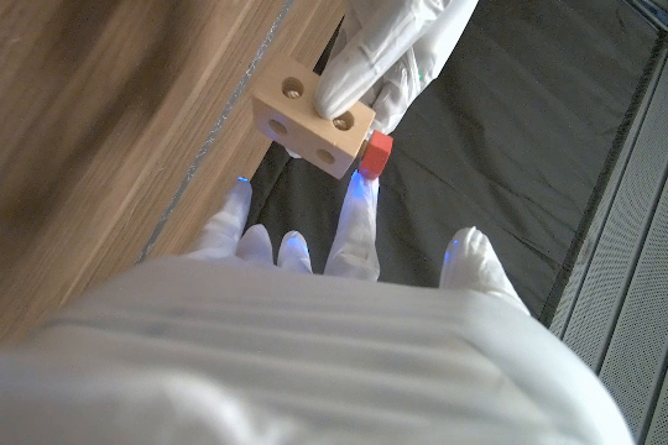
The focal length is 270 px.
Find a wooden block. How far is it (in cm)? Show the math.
Pixel: (312, 124)
Endpoints: (257, 79), (359, 151)
Size in the image = √((359 - 257)² + (151 - 79)²) = 125 px
Real size ≈ 5.9 cm
Depth = focal length · real size / size in the image = 270 · 5.9 / 125 = 12.7 cm
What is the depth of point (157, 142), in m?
0.278
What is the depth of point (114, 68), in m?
0.197
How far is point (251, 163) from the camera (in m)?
0.585
